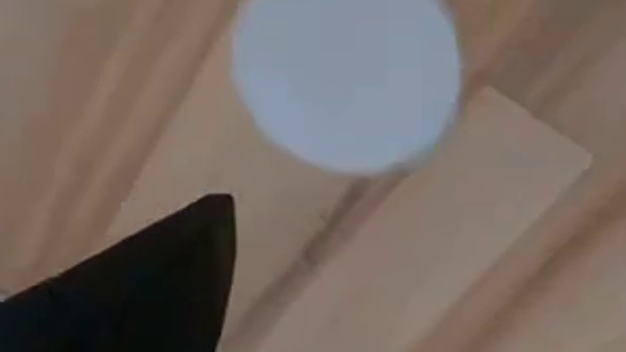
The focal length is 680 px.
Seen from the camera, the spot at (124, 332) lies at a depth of 73 millimetres.
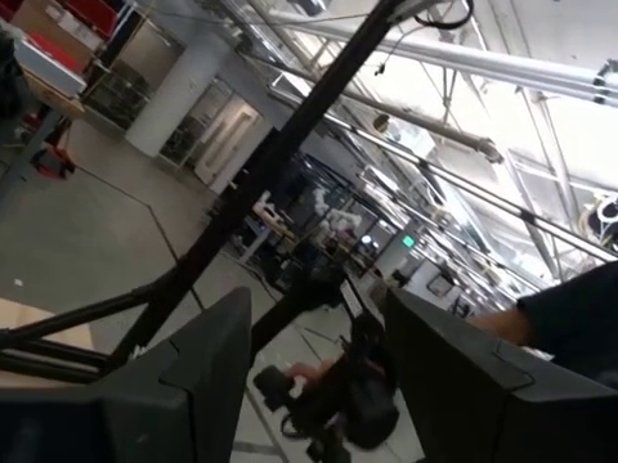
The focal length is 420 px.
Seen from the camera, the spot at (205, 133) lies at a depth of 6117 millimetres.
